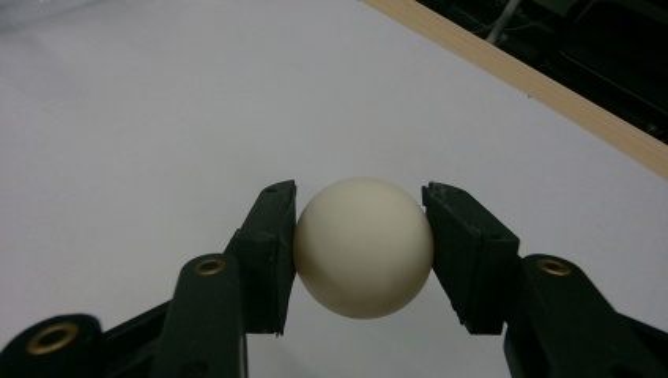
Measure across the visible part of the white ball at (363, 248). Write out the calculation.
Physical span ~ 3.5 cm
Endpoints: (295, 248), (432, 248)
Span in pixels = 432 - 295 = 137 px
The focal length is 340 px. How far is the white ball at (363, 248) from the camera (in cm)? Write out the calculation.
Distance from the camera = focal length * physical span / span in pixels = 340 * 3.5 / 137 = 8.7 cm
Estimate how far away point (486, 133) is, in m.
0.279
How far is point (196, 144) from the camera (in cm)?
22.7
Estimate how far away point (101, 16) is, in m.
0.281
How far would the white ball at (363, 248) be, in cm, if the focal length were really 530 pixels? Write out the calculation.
Distance from the camera = focal length * physical span / span in pixels = 530 * 3.5 / 137 = 13.5 cm
